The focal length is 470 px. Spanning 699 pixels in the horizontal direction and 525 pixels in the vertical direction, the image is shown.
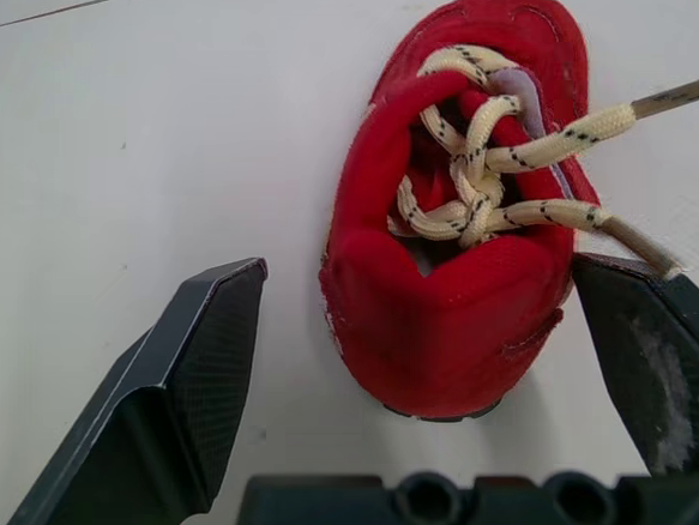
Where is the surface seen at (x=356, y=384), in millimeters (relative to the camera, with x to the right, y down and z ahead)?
(2, 31, 122)

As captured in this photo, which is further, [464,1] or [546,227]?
[464,1]

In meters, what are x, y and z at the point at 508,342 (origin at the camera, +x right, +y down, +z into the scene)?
(0.030, 0.015, 0.089)

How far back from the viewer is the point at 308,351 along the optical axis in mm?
125

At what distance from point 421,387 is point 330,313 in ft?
0.084

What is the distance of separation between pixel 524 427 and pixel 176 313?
8.8 centimetres

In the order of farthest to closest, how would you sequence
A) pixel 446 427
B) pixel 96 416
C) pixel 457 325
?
pixel 446 427
pixel 457 325
pixel 96 416

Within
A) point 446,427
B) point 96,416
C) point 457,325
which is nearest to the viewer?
point 96,416

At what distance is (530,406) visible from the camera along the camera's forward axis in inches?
4.59

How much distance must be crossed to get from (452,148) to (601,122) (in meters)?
0.029

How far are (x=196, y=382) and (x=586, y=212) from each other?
7.0 centimetres

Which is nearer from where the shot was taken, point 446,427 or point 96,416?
point 96,416

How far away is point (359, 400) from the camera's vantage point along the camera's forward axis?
0.120 meters

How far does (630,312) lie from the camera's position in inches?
3.02

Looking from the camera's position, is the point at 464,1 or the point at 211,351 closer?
the point at 211,351

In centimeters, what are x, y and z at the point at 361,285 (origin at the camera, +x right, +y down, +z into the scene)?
(0.2, 0.4, 8.5)

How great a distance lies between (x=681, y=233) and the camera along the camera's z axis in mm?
135

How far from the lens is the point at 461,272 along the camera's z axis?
0.082m

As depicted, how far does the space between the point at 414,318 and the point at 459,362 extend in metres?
0.013

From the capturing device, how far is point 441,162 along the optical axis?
0.104 metres

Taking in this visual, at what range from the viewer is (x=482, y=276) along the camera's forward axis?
82 mm

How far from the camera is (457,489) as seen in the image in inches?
2.18
